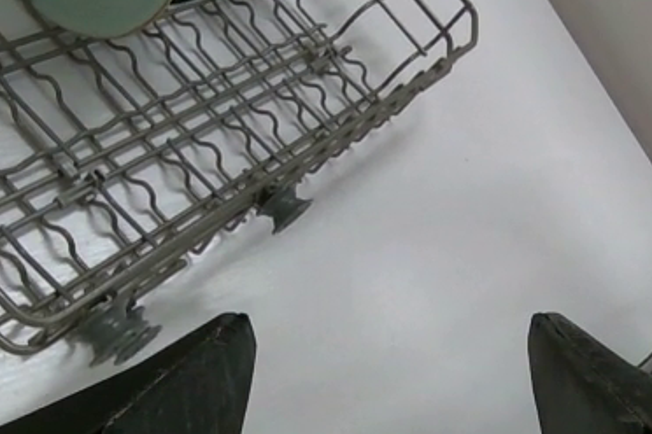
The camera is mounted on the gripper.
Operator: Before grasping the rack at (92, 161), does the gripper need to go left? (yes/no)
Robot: yes
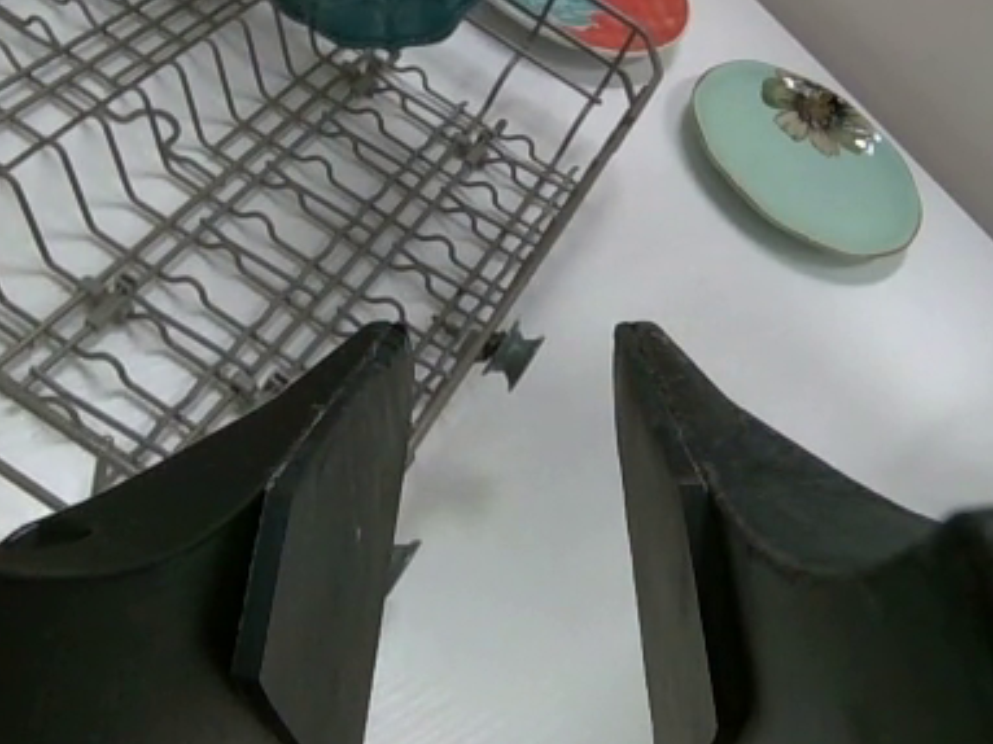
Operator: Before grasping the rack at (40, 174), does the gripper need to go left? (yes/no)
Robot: yes
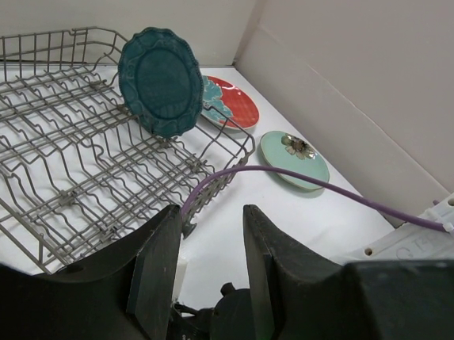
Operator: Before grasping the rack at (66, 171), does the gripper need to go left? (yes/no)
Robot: yes
